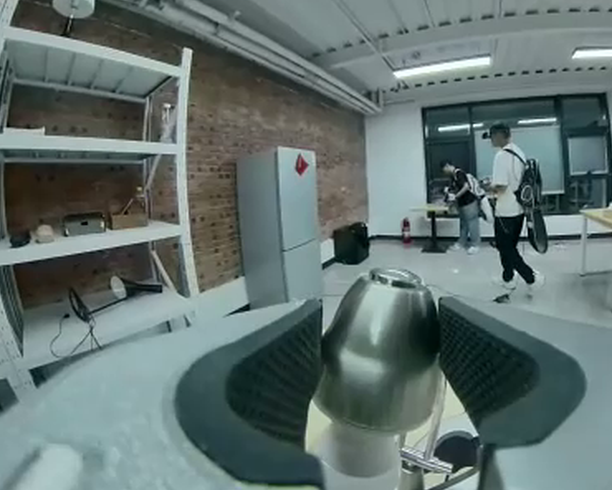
spatial distance pixel 346,19 to pixel 568,129 (feet):
14
line length pixel 359,211 to pixel 272,234 (feet):
9
farther item, pixel 182,242 vs pixel 346,19:
pixel 346,19
pixel 359,211 camera distance (feet):
15
pixel 252,15 depth (feet):
6
